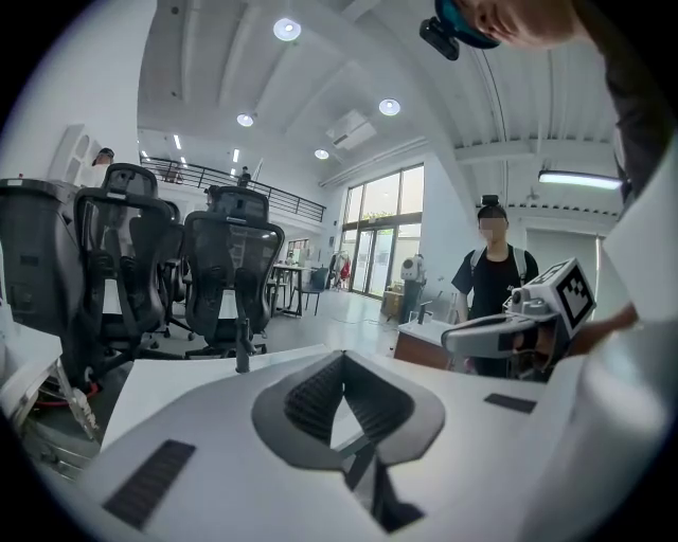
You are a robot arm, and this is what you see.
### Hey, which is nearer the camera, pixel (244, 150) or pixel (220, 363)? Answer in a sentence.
Of the two, pixel (244, 150) and pixel (220, 363), the one nearest the camera is pixel (220, 363).

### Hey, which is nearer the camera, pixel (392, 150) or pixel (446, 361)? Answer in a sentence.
Of the two, pixel (392, 150) and pixel (446, 361), the one nearest the camera is pixel (446, 361).

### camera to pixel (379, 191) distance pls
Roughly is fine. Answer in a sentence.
Relative to the camera, pixel (379, 191) sits at a depth of 5.1 m.

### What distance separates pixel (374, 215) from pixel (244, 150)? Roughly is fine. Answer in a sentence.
The segment joining pixel (374, 215) and pixel (244, 150) has a length of 5.0 m.

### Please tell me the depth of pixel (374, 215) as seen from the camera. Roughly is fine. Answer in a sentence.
Seen from the camera, pixel (374, 215) lies at a depth of 5.2 m.

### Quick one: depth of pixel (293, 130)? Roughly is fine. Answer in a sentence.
Pixel (293, 130) appears at a camera distance of 4.2 m.

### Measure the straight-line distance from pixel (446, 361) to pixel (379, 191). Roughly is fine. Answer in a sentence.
The distance of pixel (446, 361) from pixel (379, 191) is about 5.5 m.

